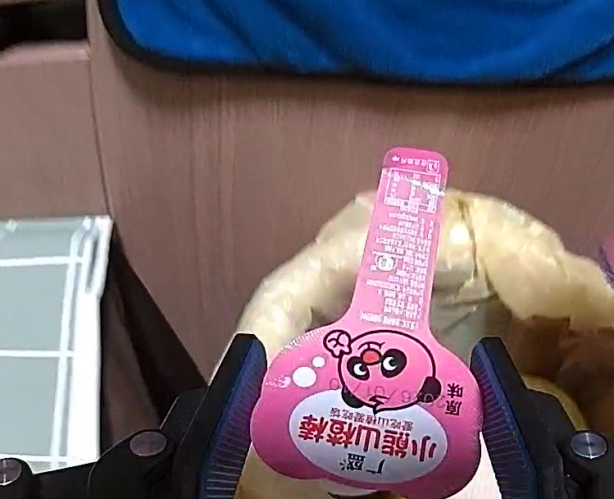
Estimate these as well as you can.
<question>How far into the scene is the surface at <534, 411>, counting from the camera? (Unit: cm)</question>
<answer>About 8.1 cm</answer>
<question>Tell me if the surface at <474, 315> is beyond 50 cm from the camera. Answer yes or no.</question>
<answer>No</answer>
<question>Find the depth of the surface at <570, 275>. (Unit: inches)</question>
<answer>About 10.0 in</answer>
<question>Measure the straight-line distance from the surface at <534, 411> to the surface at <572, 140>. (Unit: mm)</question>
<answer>About 284 mm</answer>
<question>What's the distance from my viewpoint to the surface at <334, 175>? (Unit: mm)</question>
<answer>About 284 mm</answer>
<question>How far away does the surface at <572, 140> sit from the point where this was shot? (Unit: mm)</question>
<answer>About 305 mm</answer>
